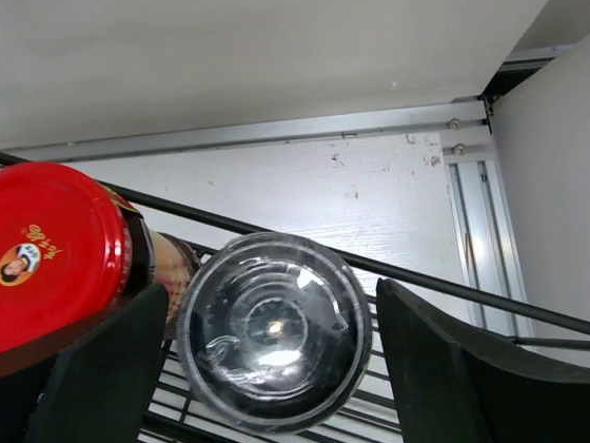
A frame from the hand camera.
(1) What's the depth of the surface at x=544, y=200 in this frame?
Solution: 41.6 centimeters.
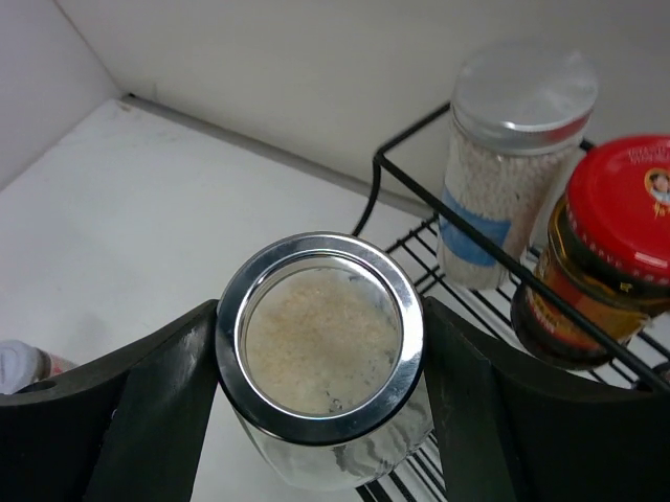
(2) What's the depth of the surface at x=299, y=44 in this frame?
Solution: 41.9 centimeters.
